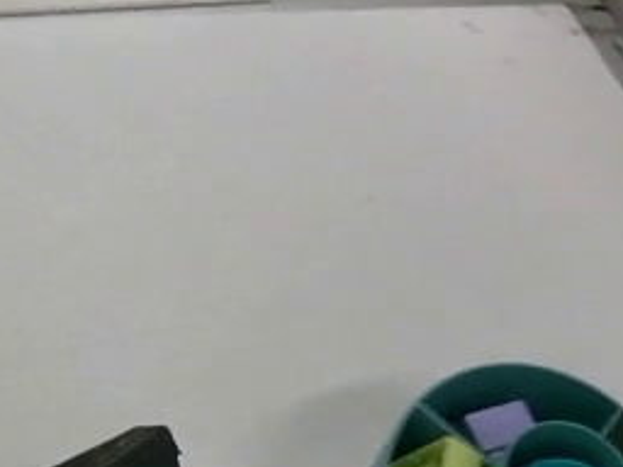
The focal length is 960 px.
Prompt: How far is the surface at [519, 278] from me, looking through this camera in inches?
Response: 23.5

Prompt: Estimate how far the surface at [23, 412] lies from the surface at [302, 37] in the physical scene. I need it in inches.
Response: 13.3

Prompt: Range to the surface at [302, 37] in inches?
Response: 27.2

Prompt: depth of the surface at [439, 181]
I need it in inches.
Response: 25.0

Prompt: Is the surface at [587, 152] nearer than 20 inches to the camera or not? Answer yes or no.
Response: no

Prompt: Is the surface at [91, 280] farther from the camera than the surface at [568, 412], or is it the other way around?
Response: surface at [91, 280]

